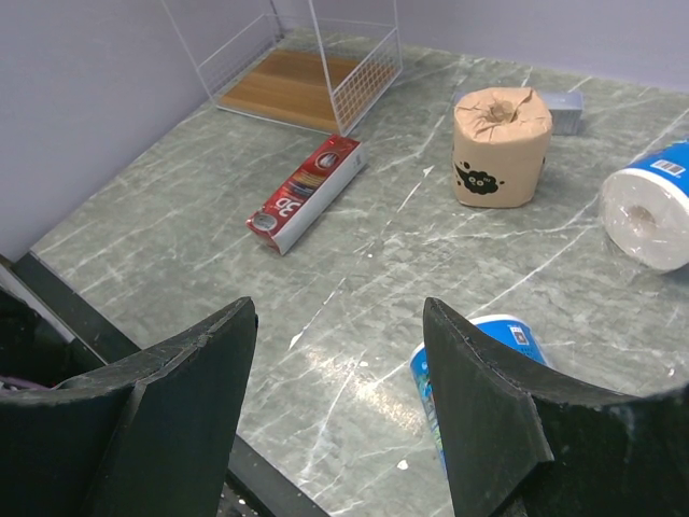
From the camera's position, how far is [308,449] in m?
0.415

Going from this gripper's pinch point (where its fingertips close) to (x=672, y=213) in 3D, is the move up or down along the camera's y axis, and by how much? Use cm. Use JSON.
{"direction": "up", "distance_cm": 5.7}

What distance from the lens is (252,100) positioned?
0.781 metres

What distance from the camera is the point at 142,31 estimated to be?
0.730m

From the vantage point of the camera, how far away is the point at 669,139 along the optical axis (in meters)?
0.549

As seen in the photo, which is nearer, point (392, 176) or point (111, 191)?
point (392, 176)

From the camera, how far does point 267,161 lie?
0.690 metres

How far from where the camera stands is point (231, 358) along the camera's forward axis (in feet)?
0.395

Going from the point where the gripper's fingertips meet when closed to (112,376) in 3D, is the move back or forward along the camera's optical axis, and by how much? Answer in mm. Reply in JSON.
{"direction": "back", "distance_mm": 70}

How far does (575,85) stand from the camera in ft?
2.127

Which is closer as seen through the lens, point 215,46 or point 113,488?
point 113,488

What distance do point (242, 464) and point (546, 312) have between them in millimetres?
351

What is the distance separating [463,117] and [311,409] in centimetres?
36.1

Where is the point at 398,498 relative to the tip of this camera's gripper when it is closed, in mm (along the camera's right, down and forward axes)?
(47, 198, 226)

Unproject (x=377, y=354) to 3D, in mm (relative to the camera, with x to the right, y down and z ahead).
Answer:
(27, 107, 458)

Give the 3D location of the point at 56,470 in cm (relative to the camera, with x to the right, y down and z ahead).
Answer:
(-3.9, 2.9, 5.6)

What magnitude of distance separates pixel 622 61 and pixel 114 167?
86.7 cm

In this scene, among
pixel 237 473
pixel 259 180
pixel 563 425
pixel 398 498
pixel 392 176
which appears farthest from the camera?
pixel 259 180

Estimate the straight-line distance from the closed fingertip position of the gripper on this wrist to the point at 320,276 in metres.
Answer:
0.387

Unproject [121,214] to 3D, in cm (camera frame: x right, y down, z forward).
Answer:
(-37.8, -6.8, 68.7)

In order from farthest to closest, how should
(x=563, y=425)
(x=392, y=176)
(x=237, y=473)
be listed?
(x=392, y=176), (x=237, y=473), (x=563, y=425)

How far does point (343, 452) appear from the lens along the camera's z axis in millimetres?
407

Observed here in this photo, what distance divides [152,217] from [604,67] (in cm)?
73.9

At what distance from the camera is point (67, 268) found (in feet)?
2.103

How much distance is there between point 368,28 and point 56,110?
0.583 metres

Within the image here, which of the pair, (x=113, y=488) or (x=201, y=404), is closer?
(x=113, y=488)

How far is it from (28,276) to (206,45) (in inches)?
20.93
